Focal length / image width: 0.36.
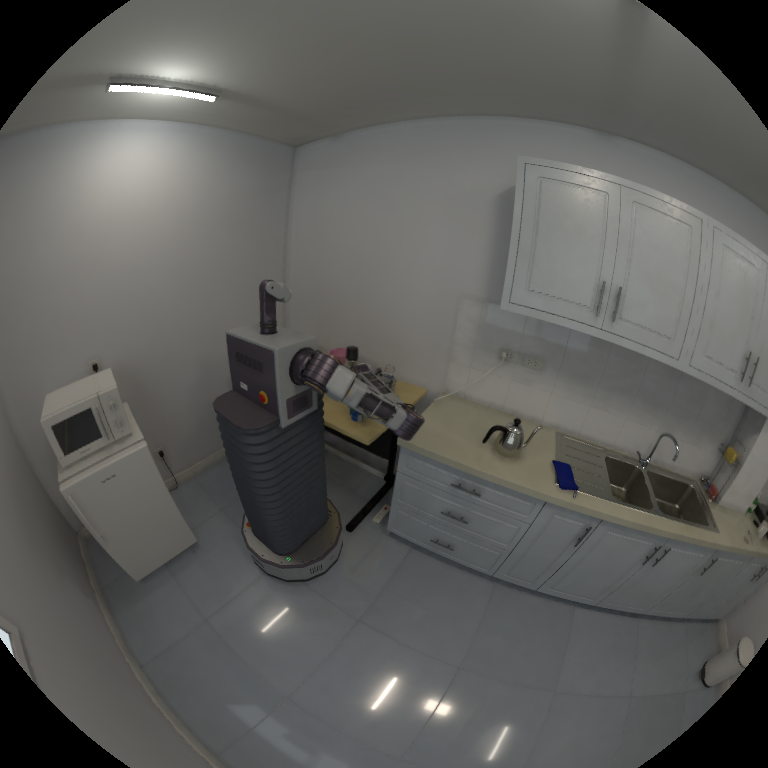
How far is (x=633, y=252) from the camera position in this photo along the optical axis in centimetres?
69.8

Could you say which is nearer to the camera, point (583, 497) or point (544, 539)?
point (583, 497)

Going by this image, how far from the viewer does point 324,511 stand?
1.37 metres

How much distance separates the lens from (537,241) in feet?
3.00

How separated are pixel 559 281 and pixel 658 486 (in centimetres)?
141.5

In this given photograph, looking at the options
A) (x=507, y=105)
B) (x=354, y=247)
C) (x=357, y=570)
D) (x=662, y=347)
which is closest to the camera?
(x=662, y=347)

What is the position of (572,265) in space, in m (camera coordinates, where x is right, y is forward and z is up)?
(0.762, 0.870, 0.479)

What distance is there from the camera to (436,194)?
4.371ft

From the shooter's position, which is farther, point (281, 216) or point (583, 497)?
point (281, 216)

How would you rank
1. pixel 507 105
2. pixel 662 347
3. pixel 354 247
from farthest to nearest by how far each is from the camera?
pixel 354 247
pixel 507 105
pixel 662 347

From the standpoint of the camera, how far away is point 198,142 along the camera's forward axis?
1.01 metres

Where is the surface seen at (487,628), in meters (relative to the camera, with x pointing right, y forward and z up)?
(0.572, 1.034, -1.352)

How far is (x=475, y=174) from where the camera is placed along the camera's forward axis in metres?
1.18

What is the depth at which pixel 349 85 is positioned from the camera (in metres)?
0.82

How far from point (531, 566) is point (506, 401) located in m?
0.97

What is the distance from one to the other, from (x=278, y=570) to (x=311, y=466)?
0.65 meters

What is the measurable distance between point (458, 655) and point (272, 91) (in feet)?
10.23

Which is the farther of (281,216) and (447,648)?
(281,216)

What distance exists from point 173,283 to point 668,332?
8.698ft

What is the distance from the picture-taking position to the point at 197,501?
161.9 centimetres

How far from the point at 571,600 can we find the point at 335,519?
155.4 cm

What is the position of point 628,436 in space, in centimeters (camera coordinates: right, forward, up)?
(143.6, 116.3, -30.8)

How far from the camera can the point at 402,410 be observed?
0.94 metres
